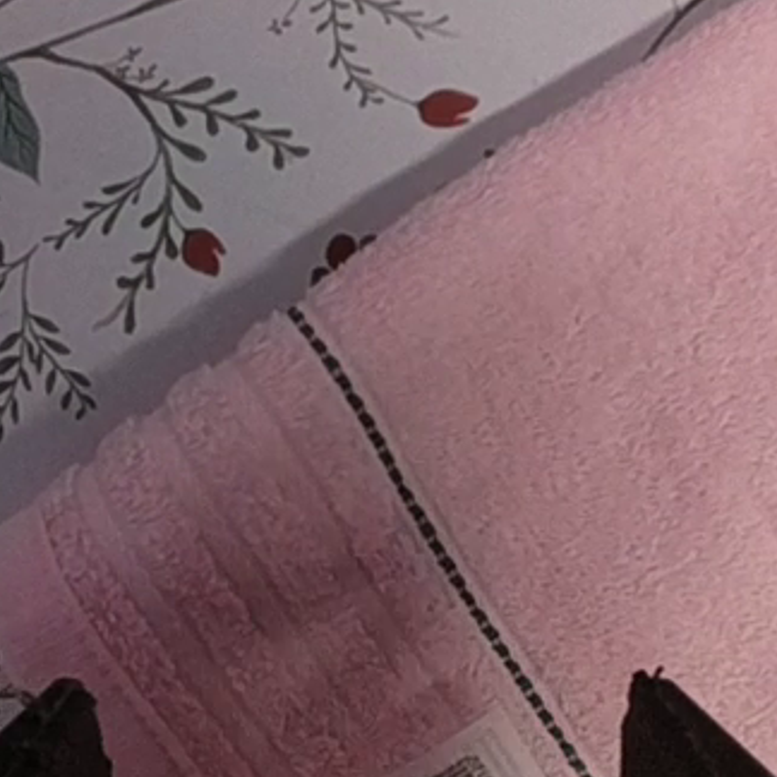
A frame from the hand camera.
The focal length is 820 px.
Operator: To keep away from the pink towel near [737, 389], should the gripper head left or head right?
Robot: Left
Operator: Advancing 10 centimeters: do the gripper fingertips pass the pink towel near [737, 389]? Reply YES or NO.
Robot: YES
